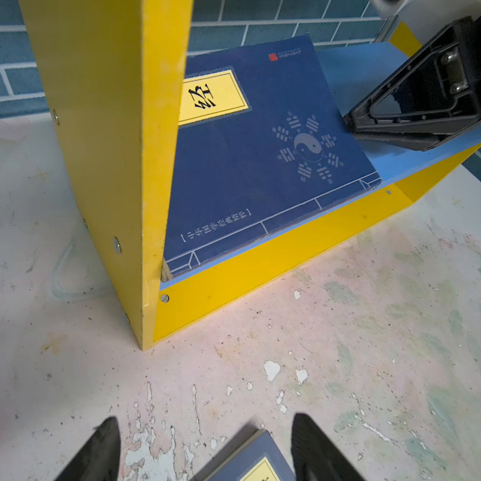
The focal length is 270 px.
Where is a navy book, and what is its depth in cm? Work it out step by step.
Pixel: (271, 162)
Endpoints: (200, 55), (278, 232)
Size in pixels = √((278 − 200)² + (232 − 55)²) = 193 px
Actual size ≈ 14.4 cm
Distance = focal length × actual size / size in pixels = 270 × 14.4 / 193 = 20.1 cm
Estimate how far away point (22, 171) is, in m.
0.365
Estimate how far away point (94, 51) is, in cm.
8.8
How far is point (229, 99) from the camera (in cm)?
20.9
